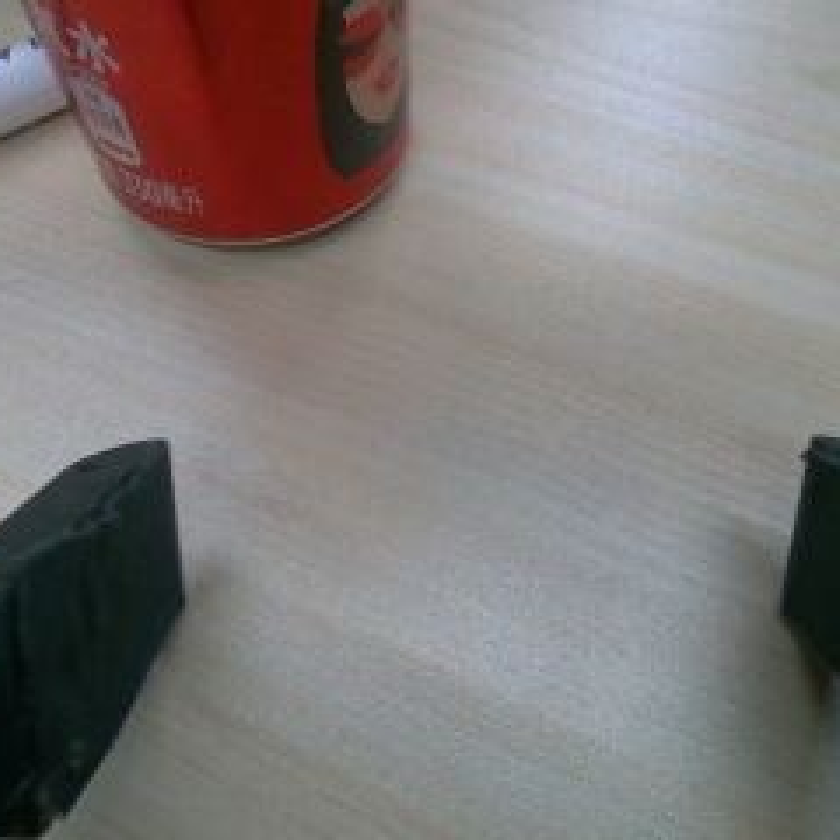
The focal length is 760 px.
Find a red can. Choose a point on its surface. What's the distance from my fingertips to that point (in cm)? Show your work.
Where the fingertips would meet: at (471, 478), depth ≈ 11.2 cm
Red can: at (239, 96), depth ≈ 10.5 cm
Forward = object depth − fingertip depth = 10.5 − 11.2 = -0.7 cm
Right of the fingertips ≈ -3.3 cm
Down from the fingertips ≈ -5.4 cm
Straight-line distance = √(forward² + right² + down²) = √((-0.7)² + (-3.3)² + (-5.4)²) = 6.4 cm
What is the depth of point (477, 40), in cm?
15.8
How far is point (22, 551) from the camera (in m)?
0.064
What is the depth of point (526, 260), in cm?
13.0
